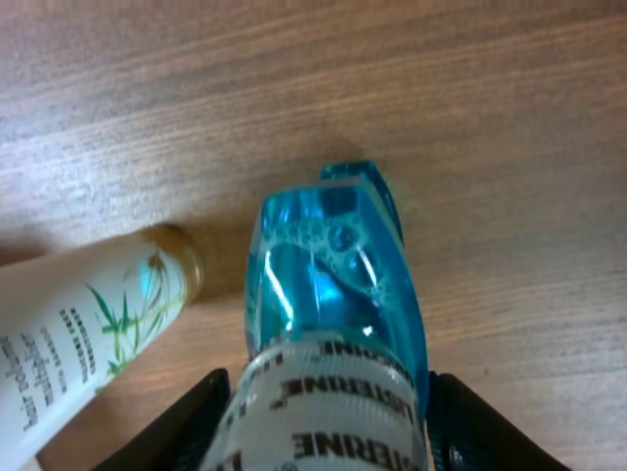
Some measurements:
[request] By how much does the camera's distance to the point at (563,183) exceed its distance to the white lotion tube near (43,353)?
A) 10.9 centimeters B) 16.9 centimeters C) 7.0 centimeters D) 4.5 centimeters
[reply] C) 7.0 centimeters
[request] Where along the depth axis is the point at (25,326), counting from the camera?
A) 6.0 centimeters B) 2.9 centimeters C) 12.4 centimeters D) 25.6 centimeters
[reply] C) 12.4 centimeters
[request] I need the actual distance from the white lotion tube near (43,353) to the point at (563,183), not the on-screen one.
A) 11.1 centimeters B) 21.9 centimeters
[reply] B) 21.9 centimeters
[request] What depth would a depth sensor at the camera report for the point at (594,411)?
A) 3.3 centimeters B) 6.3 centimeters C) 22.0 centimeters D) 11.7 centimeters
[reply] C) 22.0 centimeters
